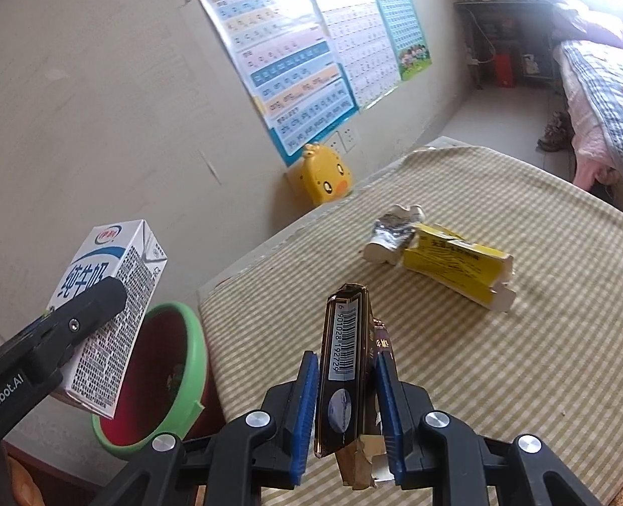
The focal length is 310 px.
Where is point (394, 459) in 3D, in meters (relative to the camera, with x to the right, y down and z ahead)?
(0.019, 0.049, 0.059)

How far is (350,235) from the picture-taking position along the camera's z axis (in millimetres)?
420

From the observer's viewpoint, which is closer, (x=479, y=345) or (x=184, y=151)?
(x=479, y=345)

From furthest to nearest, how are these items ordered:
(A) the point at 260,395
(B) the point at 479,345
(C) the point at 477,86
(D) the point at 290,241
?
(C) the point at 477,86 → (D) the point at 290,241 → (A) the point at 260,395 → (B) the point at 479,345

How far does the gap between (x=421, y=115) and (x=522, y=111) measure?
0.796 metres

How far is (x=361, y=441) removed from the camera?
8.6cm

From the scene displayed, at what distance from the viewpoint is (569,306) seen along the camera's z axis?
21.5cm

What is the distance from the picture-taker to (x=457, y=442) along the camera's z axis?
0.182ft

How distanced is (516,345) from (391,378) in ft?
0.689

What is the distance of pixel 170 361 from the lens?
0.493 meters

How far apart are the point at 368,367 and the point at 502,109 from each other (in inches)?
82.12

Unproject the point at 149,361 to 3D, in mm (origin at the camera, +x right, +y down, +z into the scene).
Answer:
(-292, 181, 469)

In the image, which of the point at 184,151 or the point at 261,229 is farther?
the point at 261,229

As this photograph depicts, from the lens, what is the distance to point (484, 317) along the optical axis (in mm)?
254

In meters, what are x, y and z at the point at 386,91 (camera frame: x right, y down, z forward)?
(0.287, -0.670, 1.112)

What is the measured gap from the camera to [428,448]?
0.059 m

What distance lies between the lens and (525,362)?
0.670ft

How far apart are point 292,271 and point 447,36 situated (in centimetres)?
196.7

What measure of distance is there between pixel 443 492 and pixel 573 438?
218 mm

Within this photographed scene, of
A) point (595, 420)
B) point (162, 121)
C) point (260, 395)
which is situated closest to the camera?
point (595, 420)

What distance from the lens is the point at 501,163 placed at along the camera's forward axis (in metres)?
0.405

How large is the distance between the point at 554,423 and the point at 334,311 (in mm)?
207

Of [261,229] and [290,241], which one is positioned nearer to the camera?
[290,241]
